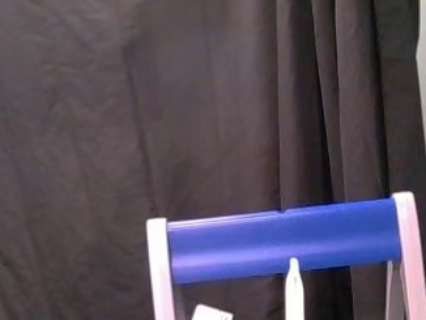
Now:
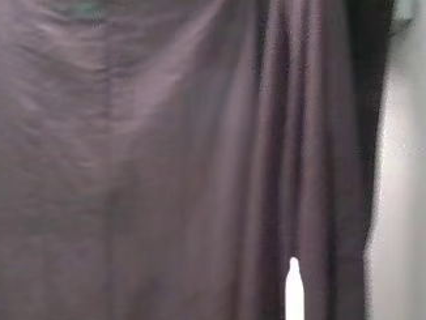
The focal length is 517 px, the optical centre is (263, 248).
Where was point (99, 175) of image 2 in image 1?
[112, 27]
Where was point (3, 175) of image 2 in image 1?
[12, 44]
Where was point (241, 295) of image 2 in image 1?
[280, 131]
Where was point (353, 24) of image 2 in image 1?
out of view
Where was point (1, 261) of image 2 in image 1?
[29, 138]
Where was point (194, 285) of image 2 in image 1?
[229, 132]
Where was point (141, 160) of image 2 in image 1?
[153, 1]
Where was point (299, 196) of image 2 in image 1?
out of view
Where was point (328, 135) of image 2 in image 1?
out of view
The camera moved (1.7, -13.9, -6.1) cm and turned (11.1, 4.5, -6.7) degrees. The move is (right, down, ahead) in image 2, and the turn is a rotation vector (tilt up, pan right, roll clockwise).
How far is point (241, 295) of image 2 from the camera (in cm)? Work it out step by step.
In image 1: (280, 131)
Lens distortion: small
Without the rotation = (280, 131) rotated by (-11.1, -4.5, 6.7) degrees = (247, 233)
Shift in y = 233 - 295 = -62 px
Pixels from centre = 233 - 248 = -15 px
Depth = (focal length * move down - pixels from centre * move ahead) / shift = (517 * (-13.9) - (-15) * (-6.1)) / (-62) = (-7186.3 - 91.5) / (-62) = -7277.8 / (-62) = 117.4 cm
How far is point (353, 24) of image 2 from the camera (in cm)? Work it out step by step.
In image 1: out of view, so can't triangulate
Depth by eye: about 113.5 cm
